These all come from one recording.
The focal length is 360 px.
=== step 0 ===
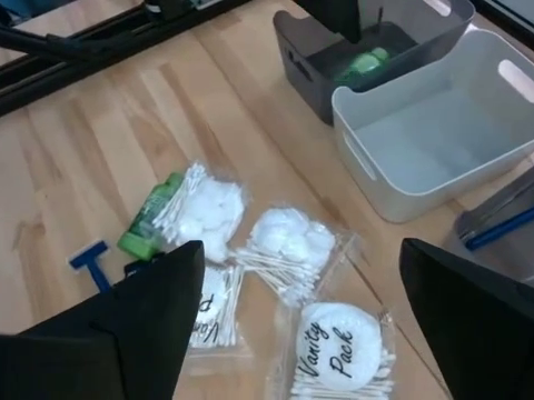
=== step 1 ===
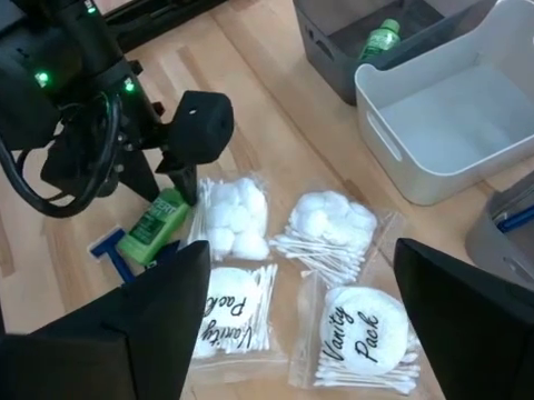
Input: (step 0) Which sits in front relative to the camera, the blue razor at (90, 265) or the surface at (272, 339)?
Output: The surface at (272, 339).
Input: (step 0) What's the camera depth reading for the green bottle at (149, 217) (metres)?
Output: 0.374 m.
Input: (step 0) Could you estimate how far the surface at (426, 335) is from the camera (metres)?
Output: 0.101 m.
